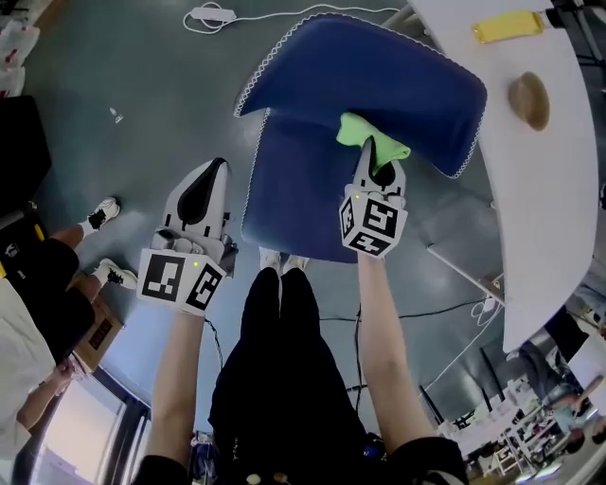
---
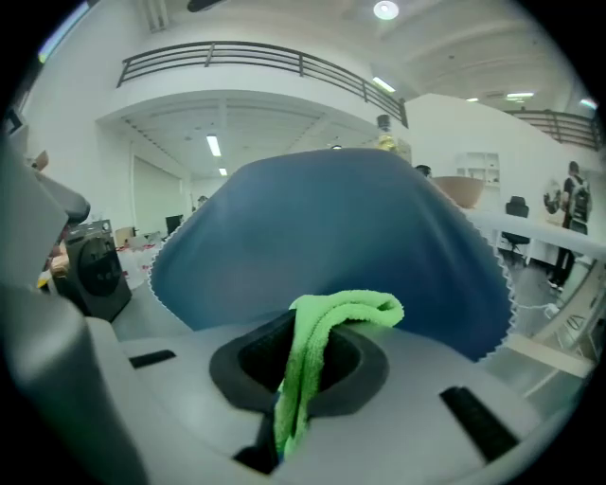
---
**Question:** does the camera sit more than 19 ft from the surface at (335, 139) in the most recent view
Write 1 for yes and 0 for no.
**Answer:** 0

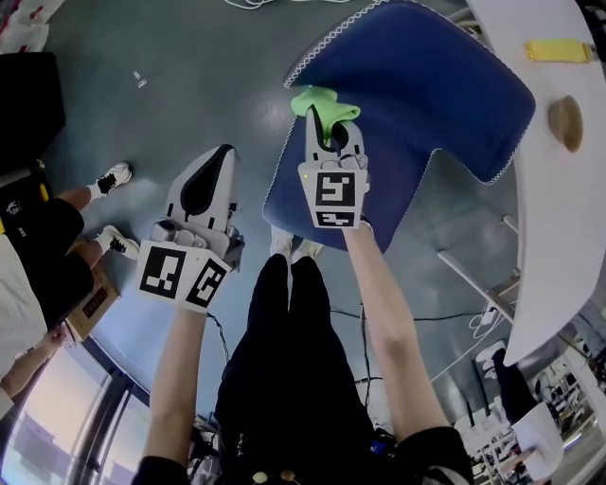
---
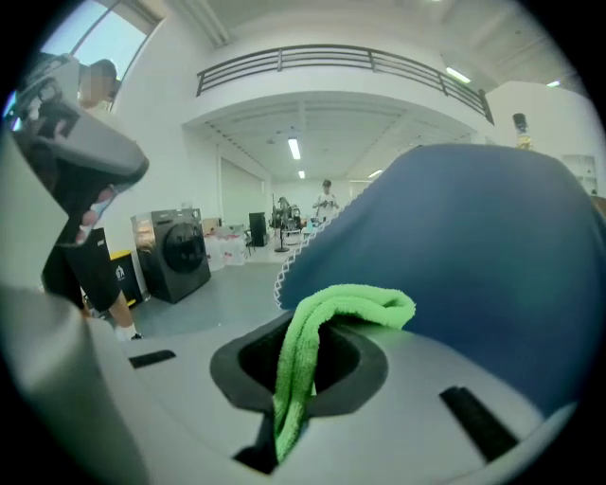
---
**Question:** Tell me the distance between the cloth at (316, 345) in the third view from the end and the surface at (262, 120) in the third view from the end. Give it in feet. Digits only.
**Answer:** 11.5

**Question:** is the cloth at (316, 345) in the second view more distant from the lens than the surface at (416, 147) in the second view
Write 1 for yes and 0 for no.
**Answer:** 0

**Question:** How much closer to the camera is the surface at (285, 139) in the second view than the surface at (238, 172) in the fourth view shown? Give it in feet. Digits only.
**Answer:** 1.8

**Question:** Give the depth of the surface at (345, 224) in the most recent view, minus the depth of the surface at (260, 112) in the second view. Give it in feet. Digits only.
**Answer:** -6.3

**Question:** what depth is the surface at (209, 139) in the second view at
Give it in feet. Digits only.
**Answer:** 7.1

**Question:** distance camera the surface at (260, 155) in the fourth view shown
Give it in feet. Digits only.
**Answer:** 13.1

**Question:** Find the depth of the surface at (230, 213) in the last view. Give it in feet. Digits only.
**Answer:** 11.8

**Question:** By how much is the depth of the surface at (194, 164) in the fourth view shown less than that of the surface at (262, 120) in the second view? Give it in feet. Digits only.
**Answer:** 1.1

